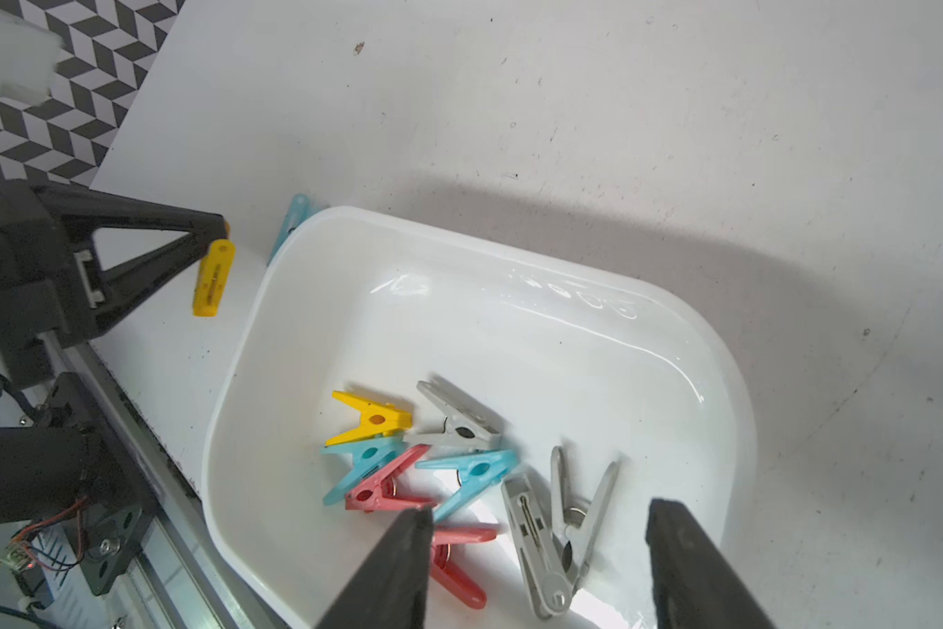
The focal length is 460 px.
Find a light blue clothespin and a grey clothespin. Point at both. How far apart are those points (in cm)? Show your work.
Light blue clothespin: pixel (483, 469), depth ≈ 22.9 cm
Grey clothespin: pixel (552, 544), depth ≈ 20.5 cm
Gap in the image plane ≈ 3.7 cm
Depth gap = 22.9 - 20.5 = 2.4 cm
Distance = √(gap in the image plane² + depth gap²) = √(3.7² + 2.4²) = 4.4 cm
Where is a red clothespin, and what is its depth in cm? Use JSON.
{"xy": [372, 495], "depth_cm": 24.7}
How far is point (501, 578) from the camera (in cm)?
21.5
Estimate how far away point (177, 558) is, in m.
0.305
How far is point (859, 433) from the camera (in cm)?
17.8
